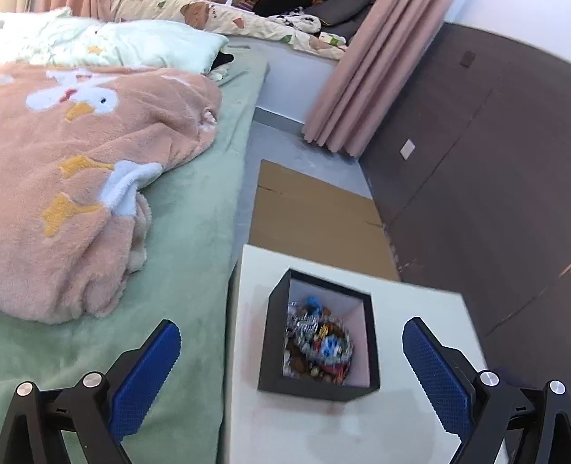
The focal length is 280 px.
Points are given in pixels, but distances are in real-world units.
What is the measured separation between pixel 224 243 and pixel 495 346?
2.785 feet

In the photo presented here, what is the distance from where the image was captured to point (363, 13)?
1397 mm

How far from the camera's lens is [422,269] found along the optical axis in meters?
1.072

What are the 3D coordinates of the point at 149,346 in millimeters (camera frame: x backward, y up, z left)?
(-85, -40, 49)

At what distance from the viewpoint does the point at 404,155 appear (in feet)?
4.561

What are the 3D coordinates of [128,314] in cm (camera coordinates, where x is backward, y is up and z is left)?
(-24.2, -8.2, 15.9)

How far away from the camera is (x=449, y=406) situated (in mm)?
63

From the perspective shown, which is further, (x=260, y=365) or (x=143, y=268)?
(x=143, y=268)

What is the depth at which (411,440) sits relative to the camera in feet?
0.810

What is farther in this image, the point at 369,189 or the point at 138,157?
the point at 369,189

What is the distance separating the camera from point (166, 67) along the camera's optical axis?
55.4 cm

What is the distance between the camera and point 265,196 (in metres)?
1.221

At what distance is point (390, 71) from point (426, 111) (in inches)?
13.74

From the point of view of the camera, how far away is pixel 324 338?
0.277m

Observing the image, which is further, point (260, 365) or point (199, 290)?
point (199, 290)

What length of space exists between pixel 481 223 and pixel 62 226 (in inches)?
43.75

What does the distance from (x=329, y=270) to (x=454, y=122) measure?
1.133 metres

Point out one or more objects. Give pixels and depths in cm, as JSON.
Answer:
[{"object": "dark panelled wall", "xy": [517, 179], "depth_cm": 70.0}, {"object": "crumpled pink blanket", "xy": [63, 188], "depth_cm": 20.9}, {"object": "bed", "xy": [181, 234], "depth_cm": 34.0}, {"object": "white table", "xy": [335, 461], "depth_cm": 20.8}, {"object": "black open box", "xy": [363, 347], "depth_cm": 27.8}]
